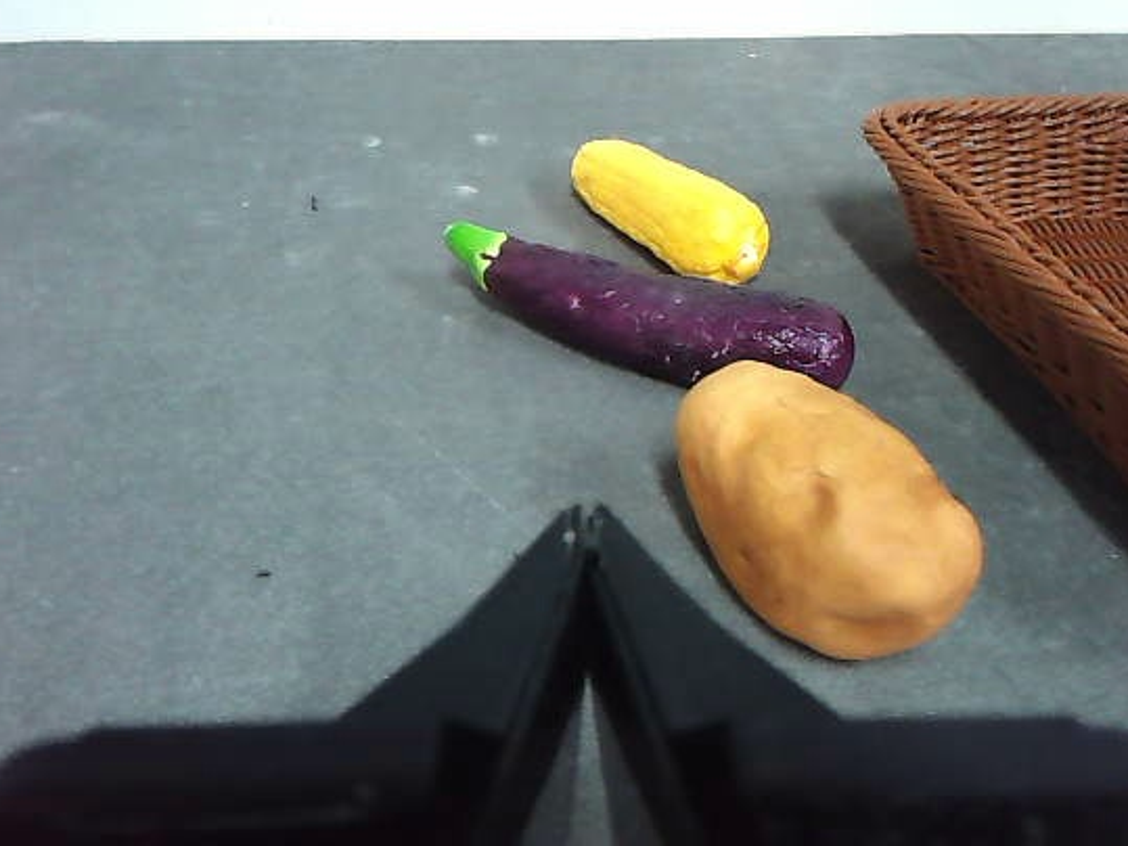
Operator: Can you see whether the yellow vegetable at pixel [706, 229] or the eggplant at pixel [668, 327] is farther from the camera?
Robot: the yellow vegetable
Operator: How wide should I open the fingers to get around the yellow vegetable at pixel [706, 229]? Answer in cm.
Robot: roughly 4.3 cm
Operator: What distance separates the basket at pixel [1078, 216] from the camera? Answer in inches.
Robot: roughly 19.1 in
